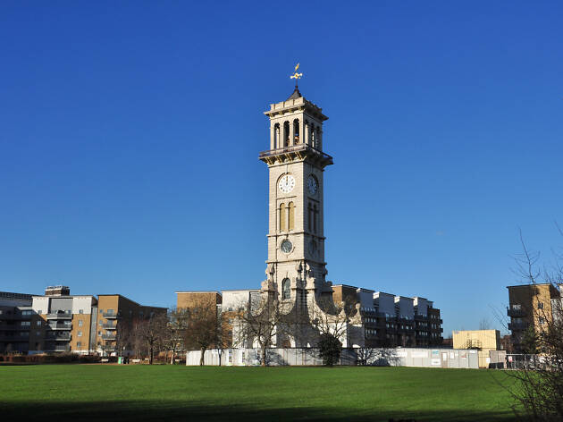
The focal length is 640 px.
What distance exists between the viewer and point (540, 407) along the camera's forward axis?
15141 mm

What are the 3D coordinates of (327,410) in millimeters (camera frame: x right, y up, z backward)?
(1888, -8192, -26281)

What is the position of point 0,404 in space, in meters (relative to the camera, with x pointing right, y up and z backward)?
(-12.36, -8.51, -28.17)

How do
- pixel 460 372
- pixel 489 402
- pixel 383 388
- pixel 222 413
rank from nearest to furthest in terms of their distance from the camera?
pixel 222 413
pixel 489 402
pixel 383 388
pixel 460 372

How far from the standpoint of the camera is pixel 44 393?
34000 millimetres

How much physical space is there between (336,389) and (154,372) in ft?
94.2

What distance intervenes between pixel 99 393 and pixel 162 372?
93.6ft

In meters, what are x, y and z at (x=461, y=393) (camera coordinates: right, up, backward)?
(10.00, -10.15, -35.59)

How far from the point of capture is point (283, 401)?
3005 centimetres

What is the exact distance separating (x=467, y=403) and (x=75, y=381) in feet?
91.2

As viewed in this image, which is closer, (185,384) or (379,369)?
(185,384)

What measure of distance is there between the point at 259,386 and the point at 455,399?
43.6 ft

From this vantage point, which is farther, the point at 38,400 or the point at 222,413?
the point at 38,400

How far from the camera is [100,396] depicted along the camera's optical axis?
106 feet

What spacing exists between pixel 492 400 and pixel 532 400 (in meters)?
18.4

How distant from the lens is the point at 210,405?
92.5 feet

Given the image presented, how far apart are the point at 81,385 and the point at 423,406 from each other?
74.1ft

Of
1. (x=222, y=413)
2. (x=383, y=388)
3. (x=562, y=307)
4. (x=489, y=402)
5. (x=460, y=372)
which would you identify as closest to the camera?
(x=562, y=307)

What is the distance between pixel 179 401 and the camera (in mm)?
29781

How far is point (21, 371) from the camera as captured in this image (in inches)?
2443

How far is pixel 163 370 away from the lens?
67.2 meters

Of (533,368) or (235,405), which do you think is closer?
(533,368)

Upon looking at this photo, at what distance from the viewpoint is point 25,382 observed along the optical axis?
43688mm
